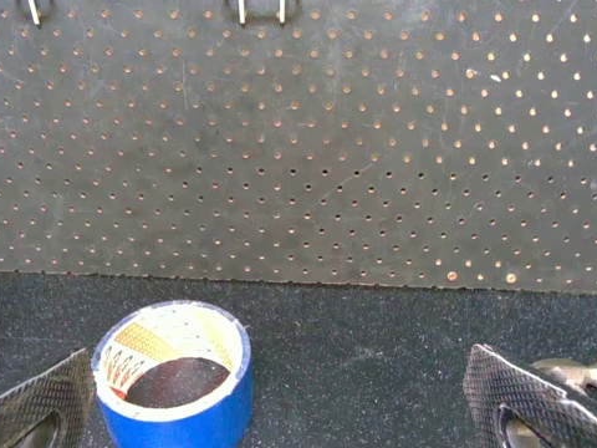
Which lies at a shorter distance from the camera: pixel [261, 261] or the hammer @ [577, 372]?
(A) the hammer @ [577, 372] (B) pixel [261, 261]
(A)

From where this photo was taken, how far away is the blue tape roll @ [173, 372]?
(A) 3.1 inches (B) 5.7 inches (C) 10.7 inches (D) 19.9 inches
(C)

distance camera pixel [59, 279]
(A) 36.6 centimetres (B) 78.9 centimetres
(A)

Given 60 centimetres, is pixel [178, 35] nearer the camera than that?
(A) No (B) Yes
(B)

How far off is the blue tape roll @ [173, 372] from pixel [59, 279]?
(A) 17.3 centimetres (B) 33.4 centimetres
(A)

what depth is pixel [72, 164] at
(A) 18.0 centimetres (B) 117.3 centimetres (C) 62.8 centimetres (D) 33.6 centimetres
(D)

